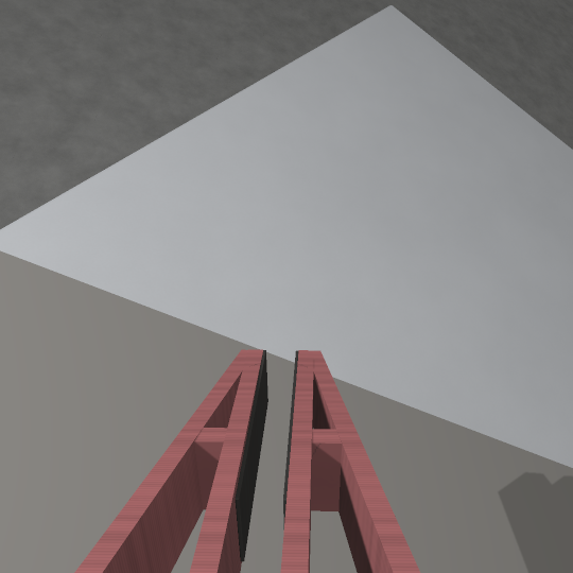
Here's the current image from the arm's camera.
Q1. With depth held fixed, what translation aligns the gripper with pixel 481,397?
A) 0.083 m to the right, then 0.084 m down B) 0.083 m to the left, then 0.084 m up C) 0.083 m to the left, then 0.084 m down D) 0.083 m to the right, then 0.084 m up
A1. A)

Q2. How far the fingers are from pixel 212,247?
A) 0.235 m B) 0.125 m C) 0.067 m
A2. B)

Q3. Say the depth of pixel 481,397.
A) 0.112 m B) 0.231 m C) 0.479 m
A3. B)

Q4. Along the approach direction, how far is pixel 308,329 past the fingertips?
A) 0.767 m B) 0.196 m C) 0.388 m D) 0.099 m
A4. D)

